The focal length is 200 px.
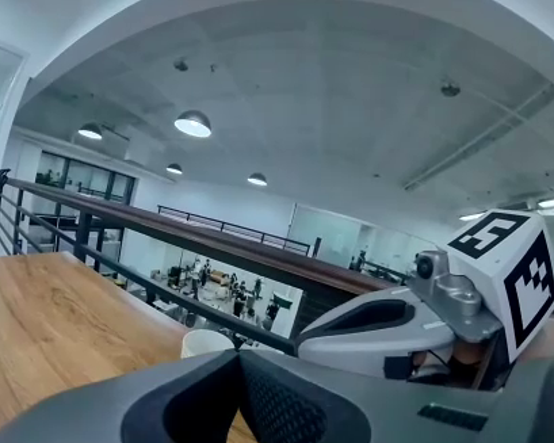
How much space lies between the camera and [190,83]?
3.300m

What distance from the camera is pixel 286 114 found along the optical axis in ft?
13.674

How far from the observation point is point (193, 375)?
6.4 centimetres

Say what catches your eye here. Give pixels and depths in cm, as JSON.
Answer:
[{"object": "cup", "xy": [203, 343], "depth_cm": 27.5}]

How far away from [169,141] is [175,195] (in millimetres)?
1836

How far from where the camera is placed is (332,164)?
19.137 ft

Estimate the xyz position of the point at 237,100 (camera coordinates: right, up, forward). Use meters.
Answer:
(-0.700, 2.448, 3.862)

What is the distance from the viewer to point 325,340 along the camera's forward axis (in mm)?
129

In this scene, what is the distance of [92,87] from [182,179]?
3836 mm

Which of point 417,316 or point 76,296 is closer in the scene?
point 417,316

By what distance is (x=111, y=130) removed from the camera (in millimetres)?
3937

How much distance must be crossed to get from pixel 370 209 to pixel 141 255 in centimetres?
709.3

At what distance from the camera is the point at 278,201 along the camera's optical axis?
242.99 inches

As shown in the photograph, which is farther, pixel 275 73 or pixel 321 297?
pixel 275 73

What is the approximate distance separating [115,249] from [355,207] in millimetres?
7546

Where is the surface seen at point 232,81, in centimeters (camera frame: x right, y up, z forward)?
(-69.1, 251.9, 332.4)

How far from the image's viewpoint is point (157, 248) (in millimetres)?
5608

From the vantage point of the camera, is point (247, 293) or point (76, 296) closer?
point (76, 296)
